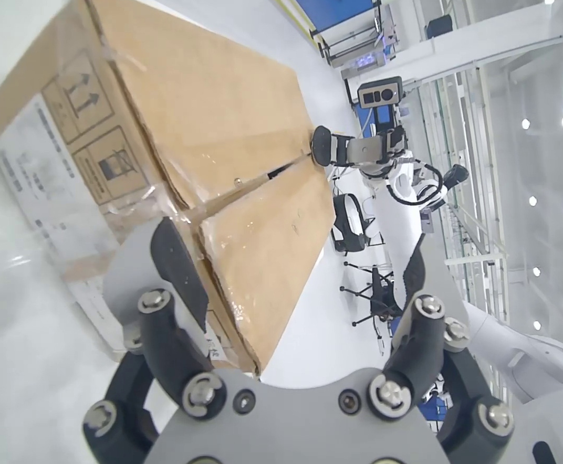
Taking the spot at pixel (353, 282) as the reference, the spot at pixel (483, 102) is farther away by 1.25 m.
The spot at pixel (519, 84) has a depth from the camera of 4.47 m.
The spot at pixel (434, 31) appears at a camera distance of 4.31 m.
Seen from the camera, the spot at pixel (38, 154) lies at a depth of 0.16 m.
The Euclidean distance from the spot at pixel (434, 31) to the spot at pixel (483, 102) measures 1.80 m.
In this image, the depth of the spot at pixel (343, 74) is roughly 4.79 m.
